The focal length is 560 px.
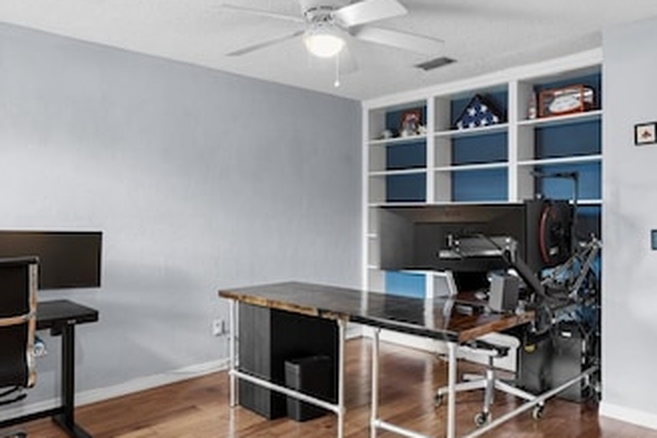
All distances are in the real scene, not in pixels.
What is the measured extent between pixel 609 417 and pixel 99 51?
4.18 meters

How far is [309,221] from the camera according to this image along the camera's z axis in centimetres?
534

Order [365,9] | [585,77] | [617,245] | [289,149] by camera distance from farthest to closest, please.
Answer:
1. [289,149]
2. [585,77]
3. [617,245]
4. [365,9]

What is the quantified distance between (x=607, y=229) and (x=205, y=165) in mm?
3013

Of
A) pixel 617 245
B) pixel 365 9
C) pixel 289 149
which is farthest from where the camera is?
pixel 289 149

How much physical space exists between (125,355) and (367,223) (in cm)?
265

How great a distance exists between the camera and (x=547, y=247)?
299 centimetres

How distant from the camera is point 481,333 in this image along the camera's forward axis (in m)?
2.49

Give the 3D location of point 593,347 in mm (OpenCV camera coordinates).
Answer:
(1856, 892, 3812)

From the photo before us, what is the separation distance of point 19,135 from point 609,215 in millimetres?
3776

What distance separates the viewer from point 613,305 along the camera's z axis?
3.46 metres

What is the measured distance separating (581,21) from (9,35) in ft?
11.6

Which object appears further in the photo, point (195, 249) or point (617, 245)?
point (195, 249)

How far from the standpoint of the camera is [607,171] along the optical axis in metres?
3.48

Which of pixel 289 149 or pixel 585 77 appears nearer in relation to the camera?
pixel 585 77

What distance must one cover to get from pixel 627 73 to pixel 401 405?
2572mm

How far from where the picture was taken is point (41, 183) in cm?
379

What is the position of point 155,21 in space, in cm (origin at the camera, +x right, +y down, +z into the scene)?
(-105, -122, 355)

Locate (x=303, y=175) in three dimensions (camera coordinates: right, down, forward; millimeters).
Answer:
(-217, -412, 5286)

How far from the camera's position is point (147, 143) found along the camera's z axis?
14.0 feet

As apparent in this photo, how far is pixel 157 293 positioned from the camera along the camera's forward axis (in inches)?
170

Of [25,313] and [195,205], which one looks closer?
[25,313]

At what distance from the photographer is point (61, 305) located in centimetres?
363
